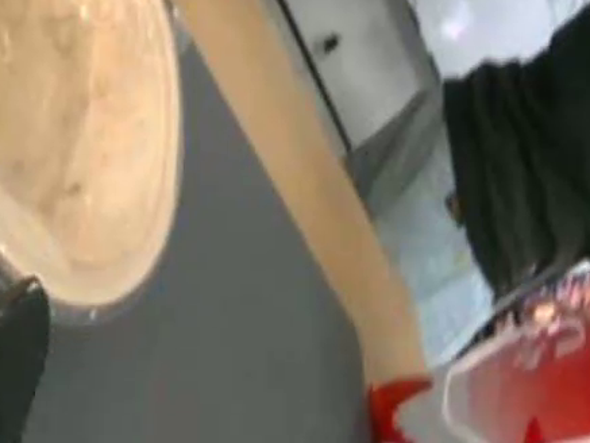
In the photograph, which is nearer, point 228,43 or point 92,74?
point 92,74

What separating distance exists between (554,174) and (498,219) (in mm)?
114

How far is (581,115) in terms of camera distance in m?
1.209

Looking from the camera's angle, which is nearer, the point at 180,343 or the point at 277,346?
the point at 180,343

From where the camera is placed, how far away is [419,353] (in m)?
1.099

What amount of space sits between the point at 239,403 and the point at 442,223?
90.4cm

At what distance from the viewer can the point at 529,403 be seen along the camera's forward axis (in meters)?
0.591

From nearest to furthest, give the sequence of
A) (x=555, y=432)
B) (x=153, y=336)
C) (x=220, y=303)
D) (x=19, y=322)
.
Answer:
(x=19, y=322), (x=153, y=336), (x=220, y=303), (x=555, y=432)

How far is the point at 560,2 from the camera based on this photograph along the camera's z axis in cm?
280.1

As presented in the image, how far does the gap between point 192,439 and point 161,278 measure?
3.05 inches

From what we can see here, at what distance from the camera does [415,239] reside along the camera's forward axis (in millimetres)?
1321

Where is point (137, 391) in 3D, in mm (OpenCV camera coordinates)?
(-87, 70, 358)

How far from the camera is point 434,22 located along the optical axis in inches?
113.06

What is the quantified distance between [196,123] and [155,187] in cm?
21.7

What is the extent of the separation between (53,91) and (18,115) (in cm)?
2.6

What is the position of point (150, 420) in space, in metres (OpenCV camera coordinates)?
(-0.080, 0.082, 0.359)

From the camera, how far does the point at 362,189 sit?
1.438 metres

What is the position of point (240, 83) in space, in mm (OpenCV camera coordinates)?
(-56, -106, 674)

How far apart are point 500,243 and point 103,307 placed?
110.9 centimetres

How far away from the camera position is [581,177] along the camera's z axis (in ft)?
3.989

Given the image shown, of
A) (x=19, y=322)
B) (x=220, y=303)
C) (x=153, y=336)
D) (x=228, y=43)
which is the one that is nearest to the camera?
(x=19, y=322)

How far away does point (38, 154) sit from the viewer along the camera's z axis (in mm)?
303

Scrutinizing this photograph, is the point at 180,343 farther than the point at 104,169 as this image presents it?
Yes
